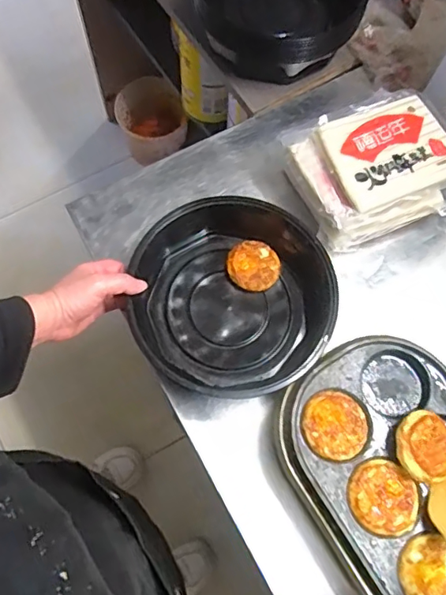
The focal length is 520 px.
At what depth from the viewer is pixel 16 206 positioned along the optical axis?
1614mm

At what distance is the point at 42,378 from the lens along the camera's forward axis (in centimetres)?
130.4

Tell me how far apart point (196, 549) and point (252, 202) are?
3.061 ft

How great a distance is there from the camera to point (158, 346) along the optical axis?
59.6 centimetres

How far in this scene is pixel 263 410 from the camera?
24.44 inches

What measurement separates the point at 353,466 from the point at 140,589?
0.228m

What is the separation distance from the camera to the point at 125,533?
434mm

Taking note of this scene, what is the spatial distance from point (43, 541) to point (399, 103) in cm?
58.3

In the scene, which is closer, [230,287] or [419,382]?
[419,382]

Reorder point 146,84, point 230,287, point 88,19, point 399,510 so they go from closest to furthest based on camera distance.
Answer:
1. point 399,510
2. point 230,287
3. point 88,19
4. point 146,84

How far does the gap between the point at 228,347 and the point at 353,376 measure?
142mm

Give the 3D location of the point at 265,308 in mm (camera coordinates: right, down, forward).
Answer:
(50, 13, 622)

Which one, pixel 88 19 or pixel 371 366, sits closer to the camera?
pixel 371 366

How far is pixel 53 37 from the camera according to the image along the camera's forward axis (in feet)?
5.686

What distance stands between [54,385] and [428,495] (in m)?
1.011

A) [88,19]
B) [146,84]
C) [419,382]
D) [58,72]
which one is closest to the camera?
[419,382]

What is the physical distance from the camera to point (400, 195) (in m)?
0.584

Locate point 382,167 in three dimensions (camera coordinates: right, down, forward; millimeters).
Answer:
(180, -147, 588)

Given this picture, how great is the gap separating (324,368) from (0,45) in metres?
1.735

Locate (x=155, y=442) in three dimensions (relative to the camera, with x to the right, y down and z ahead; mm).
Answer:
(-174, 369, 1347)

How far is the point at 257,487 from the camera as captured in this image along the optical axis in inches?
23.98

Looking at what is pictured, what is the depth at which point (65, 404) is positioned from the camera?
131.6 centimetres

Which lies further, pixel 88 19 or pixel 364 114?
pixel 88 19
